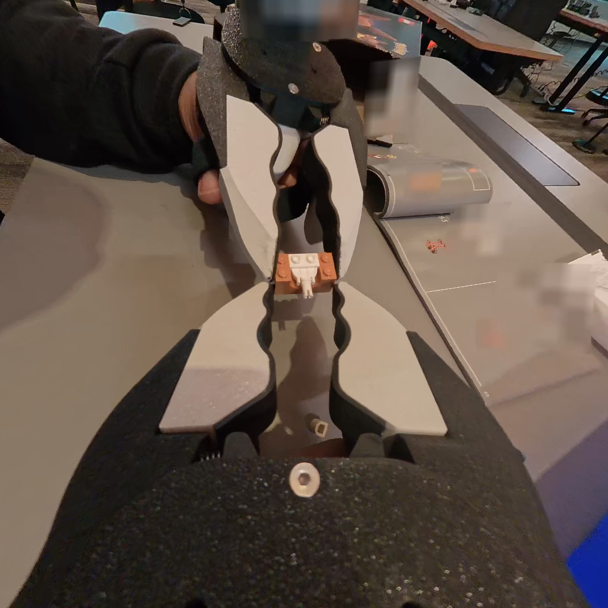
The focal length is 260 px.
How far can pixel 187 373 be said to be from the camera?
76mm

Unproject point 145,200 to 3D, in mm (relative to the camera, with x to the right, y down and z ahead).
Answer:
(-144, -94, 231)

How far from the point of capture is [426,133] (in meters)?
0.402

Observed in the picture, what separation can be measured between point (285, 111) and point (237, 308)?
12.3cm

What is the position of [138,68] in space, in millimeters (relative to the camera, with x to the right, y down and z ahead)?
(-128, -182, 197)

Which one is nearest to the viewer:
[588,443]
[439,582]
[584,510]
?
[439,582]

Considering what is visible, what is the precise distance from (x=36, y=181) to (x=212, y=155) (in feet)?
0.687

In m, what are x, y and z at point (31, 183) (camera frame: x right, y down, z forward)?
(-0.235, -0.104, 0.220)

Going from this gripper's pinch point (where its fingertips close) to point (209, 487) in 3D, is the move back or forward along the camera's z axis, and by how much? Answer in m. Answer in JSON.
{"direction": "back", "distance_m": 0.096}

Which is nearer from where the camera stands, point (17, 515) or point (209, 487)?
point (209, 487)

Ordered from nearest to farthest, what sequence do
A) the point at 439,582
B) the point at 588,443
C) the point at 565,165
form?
1. the point at 439,582
2. the point at 588,443
3. the point at 565,165

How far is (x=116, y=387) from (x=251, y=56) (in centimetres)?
19.6

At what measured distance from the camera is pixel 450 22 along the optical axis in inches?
69.29

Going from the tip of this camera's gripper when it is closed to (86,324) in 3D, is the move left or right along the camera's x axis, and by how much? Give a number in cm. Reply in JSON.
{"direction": "left", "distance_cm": 14.0}

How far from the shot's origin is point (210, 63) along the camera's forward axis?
12.7 centimetres

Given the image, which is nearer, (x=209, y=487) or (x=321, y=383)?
(x=209, y=487)

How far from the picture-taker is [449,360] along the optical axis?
0.193 m

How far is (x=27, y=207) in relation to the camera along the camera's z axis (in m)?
0.206

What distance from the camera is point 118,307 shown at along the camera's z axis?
174 mm

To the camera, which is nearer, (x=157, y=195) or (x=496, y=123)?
(x=157, y=195)

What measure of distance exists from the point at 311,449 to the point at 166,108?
0.272 metres

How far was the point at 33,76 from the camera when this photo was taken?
0.662 feet

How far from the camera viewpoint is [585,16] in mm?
2964

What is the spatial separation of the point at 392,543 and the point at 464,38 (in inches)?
103.45

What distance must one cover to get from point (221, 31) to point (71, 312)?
188mm

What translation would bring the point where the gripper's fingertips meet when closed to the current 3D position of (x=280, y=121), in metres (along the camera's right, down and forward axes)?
(-0.014, -0.101, 0.010)

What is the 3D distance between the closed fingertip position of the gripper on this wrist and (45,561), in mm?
122
